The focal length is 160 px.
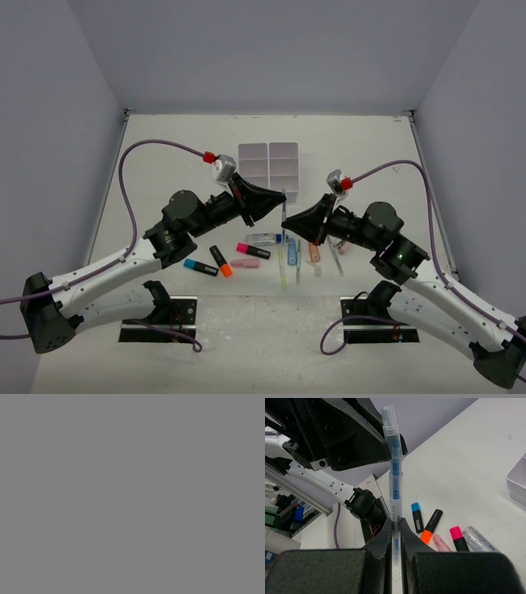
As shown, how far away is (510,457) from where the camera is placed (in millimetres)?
452

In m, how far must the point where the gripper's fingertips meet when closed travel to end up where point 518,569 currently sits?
0.300

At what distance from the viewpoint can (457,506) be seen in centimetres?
45.4

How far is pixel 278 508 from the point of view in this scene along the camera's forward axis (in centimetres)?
137.8

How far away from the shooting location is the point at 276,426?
0.199 metres

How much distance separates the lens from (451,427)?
0.690 meters

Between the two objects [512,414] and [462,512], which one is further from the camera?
[512,414]

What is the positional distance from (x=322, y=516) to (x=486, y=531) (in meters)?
0.778

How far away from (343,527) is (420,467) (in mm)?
411

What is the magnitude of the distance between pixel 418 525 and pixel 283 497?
138.1 cm

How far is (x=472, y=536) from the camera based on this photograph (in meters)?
0.355

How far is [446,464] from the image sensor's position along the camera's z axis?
573mm

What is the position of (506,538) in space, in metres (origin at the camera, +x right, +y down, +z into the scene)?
(0.232, 0.087, 0.342)

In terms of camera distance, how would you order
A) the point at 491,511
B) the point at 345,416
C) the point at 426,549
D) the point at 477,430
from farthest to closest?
the point at 477,430
the point at 491,511
the point at 345,416
the point at 426,549

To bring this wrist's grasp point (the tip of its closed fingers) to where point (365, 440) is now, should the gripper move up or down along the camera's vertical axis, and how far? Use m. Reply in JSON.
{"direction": "up", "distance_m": 0.059}

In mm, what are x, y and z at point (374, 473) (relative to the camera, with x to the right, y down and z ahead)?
(-123, -129, 814)

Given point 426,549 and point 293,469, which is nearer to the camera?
point 426,549

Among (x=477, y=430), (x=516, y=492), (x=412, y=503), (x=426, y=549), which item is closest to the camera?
(x=426, y=549)

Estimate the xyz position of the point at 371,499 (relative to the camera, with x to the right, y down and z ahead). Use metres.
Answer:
(-0.085, 0.002, 0.510)

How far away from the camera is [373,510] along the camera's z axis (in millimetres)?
527

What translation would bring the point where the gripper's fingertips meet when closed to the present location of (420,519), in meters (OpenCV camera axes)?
(0.066, 0.045, 0.333)

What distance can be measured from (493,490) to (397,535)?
0.385 meters

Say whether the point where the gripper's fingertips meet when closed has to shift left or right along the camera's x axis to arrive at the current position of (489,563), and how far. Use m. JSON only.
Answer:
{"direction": "right", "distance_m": 0.020}

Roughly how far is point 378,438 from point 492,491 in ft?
1.355

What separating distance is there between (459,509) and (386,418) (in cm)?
40.1

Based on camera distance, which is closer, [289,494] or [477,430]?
[477,430]

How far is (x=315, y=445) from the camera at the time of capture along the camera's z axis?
153 mm
